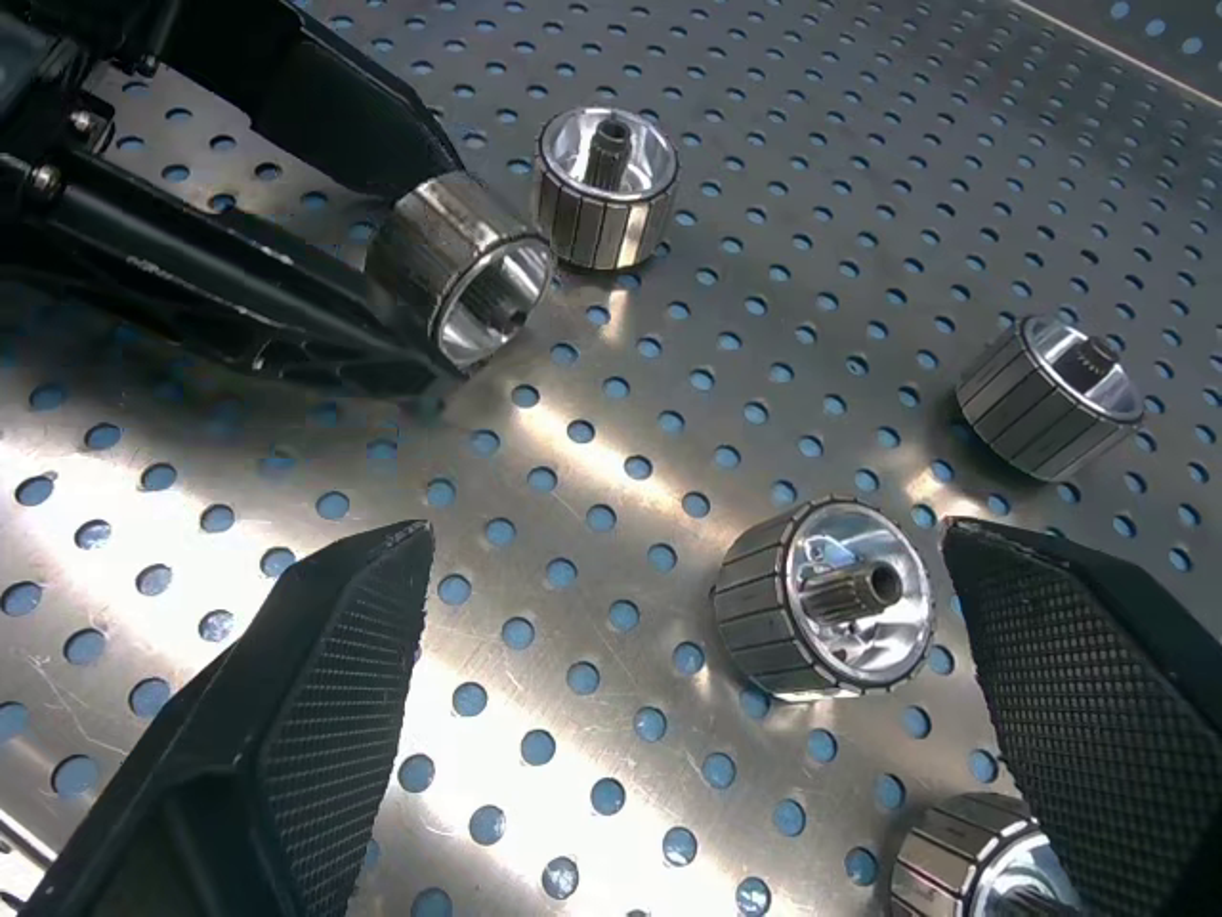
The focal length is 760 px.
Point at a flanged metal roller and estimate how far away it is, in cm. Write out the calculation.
Position in the image: (821, 593)
Endpoints: (716, 622), (926, 580)
Size in pixels = sqrt((926 - 716)^2 + (622 - 580)^2) = 214 px
Actual size: about 4.0 cm
Distance = focal length * actual size / size in pixels = 760 * 4.0 / 214 = 14.2 cm
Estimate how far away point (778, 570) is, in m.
0.13
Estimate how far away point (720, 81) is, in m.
0.25
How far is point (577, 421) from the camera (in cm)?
17.5
